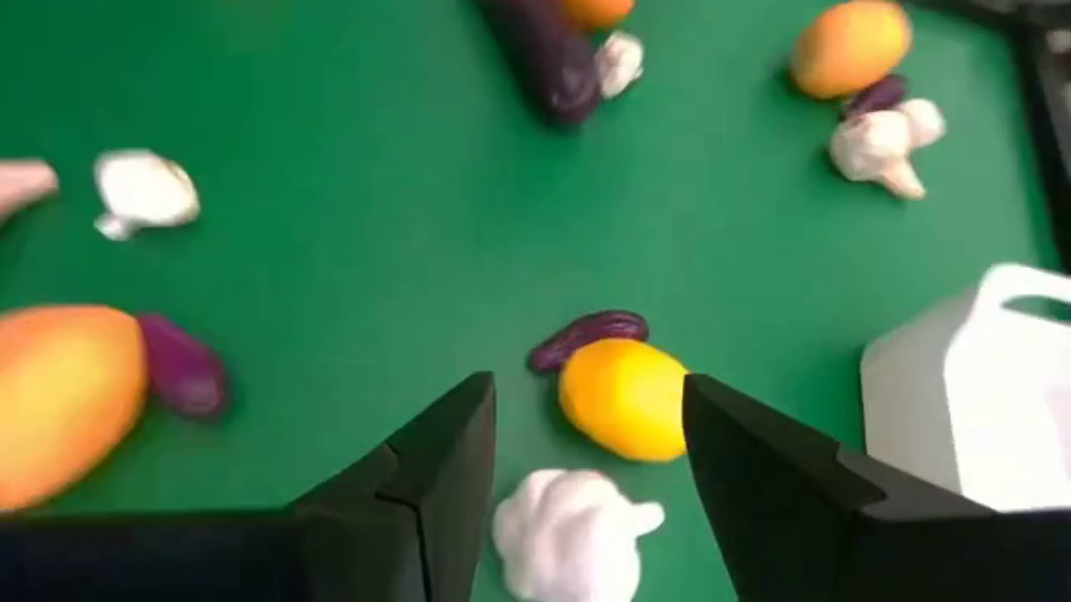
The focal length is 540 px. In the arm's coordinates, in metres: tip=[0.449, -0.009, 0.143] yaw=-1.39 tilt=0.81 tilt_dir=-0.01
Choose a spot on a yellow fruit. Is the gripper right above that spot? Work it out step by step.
Yellow fruit: pixel (623, 378)
Where the gripper would land: (497, 480)
Offset right in the image: about 0.044 m
Offset up in the image: about 0.036 m
Image right, in the arm's axes = (cos(yaw), sin(yaw)) = (cos(-1.39), sin(-1.39)) = (0.180, -0.984)
Image up, in the arm's axes = (-sin(yaw), cos(yaw)) = (0.984, 0.180)
Move = offset right * image right + offset up * image up = 0.044 * (0.180, -0.984) + 0.036 * (0.984, 0.180) = (0.043, -0.037) m
Goal = tip + move = (0.449, -0.009) + (0.043, -0.037) = (0.492, -0.046) m
Distance to move = sqrt(0.043^2 + (-0.037)^2) = 0.057 m
Lined up (within 0.02 m)? 0.057 >= 0.02, so no
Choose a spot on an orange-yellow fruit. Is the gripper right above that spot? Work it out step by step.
Orange-yellow fruit: pixel (72, 353)
Where the gripper would land: (497, 480)
Offset right in the image: about -0.152 m
Offset up in the image: about 0.031 m
Image right, in the arm's axes = (cos(yaw), sin(yaw)) = (cos(-1.39), sin(-1.39)) = (0.180, -0.984)
Image up, in the arm's axes = (-sin(yaw), cos(yaw)) = (0.984, 0.180)
Move = offset right * image right + offset up * image up = -0.152 * (0.180, -0.984) + 0.031 * (0.984, 0.180) = (0.003, 0.155) m
Goal = tip + move = (0.449, -0.009) + (0.003, 0.155) = (0.452, 0.146) m
Distance to move = sqrt(0.003^2 + 0.155^2) = 0.155 m
Lined up (within 0.02 m)? 0.155 >= 0.02, so no
